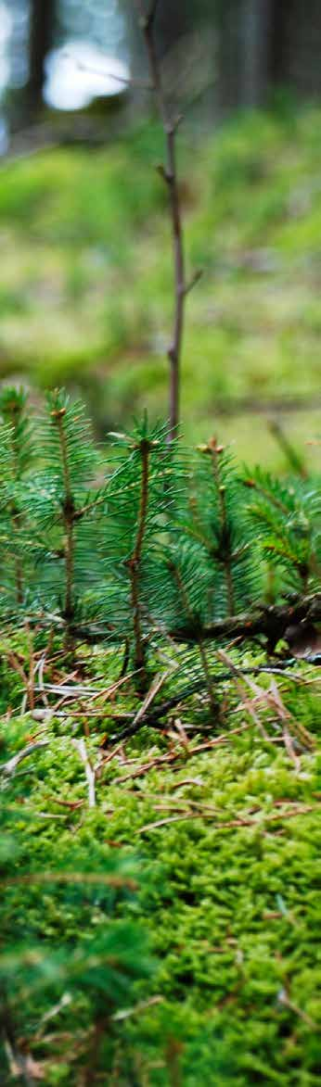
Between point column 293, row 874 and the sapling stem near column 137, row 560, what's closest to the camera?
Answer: point column 293, row 874
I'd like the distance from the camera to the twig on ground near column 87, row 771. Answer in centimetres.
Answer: 51.2
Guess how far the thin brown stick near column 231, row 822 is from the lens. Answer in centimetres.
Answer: 47.7
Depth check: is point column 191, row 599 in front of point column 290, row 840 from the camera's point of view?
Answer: no
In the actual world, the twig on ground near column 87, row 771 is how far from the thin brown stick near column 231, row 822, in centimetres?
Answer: 7.5
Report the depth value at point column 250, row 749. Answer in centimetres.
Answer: 51.5
